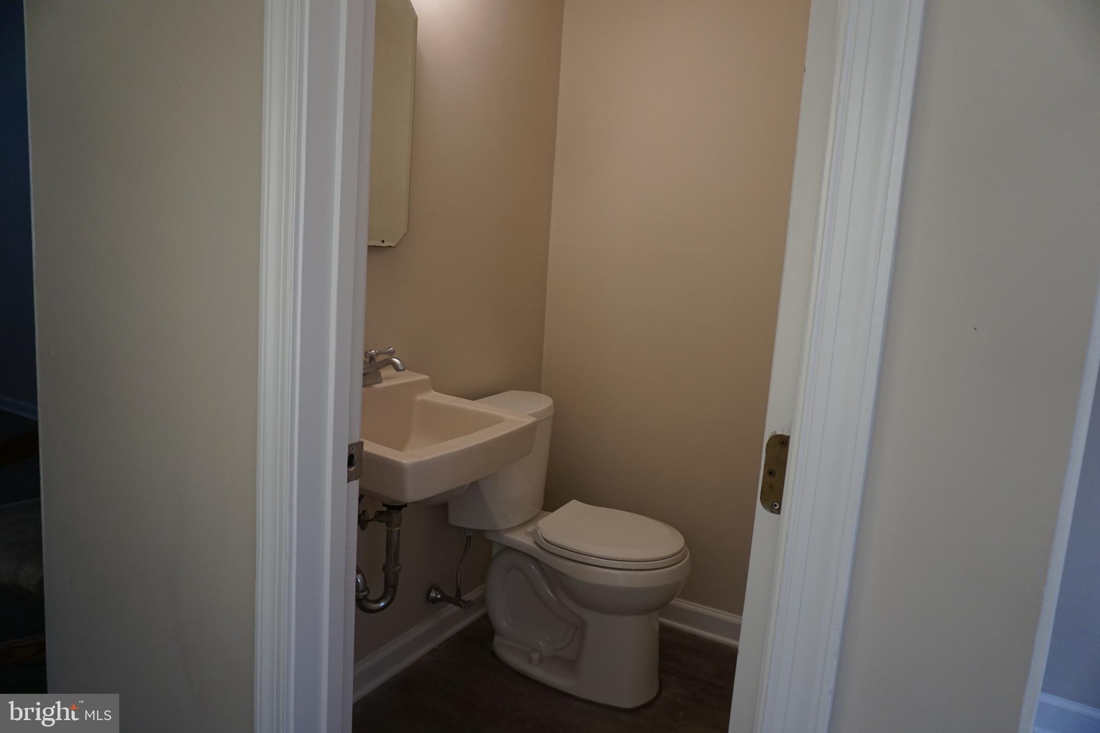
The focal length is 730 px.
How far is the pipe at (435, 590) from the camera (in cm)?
216.9
